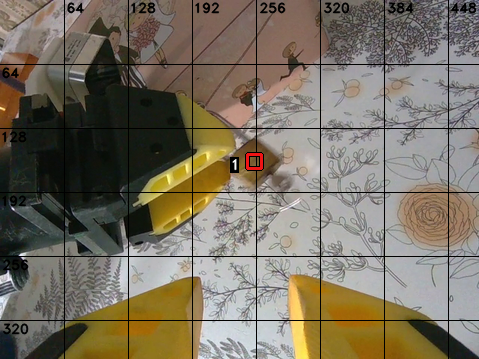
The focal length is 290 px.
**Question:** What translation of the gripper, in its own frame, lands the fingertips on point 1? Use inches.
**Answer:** 0.3 in to the right; 0.2 in up; 4.0 in forward

